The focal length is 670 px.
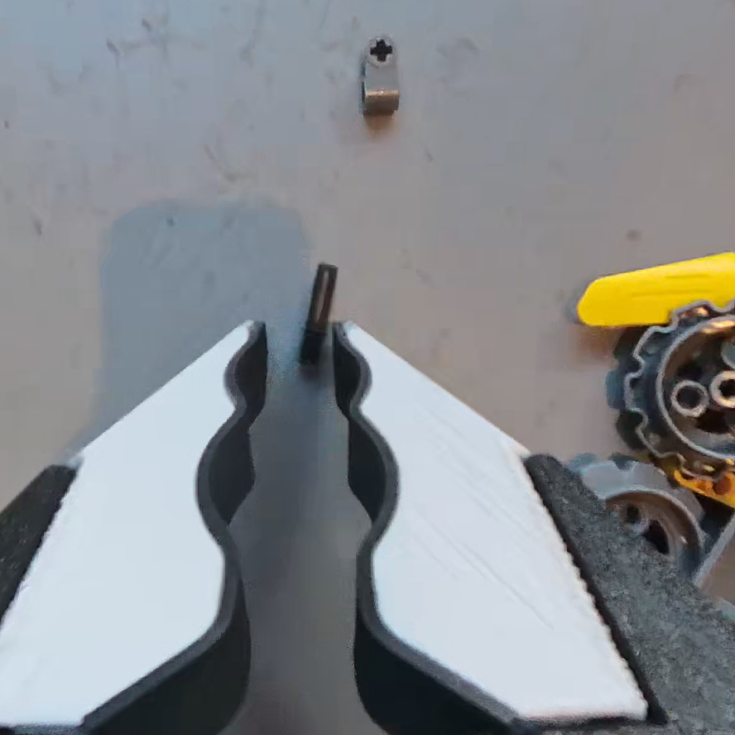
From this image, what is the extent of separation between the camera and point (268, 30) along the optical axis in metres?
0.16

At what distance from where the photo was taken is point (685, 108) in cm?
16.9

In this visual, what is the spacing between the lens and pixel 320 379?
15.6cm

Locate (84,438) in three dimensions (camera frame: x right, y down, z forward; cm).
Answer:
(-6.7, 1.7, 14.9)

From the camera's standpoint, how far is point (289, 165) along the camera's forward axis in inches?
6.19

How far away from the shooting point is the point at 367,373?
0.12 m

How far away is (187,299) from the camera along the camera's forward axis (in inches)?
6.02

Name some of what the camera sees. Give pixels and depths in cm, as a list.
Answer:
- yellow panel [660,289]: 15.9 cm
- small grey connector [379,74]: 15.3 cm
- small black pin [319,306]: 15.1 cm

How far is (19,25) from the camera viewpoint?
0.495 ft

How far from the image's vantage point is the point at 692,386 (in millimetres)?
152

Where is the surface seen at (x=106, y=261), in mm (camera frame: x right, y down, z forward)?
(-62, -24, 151)
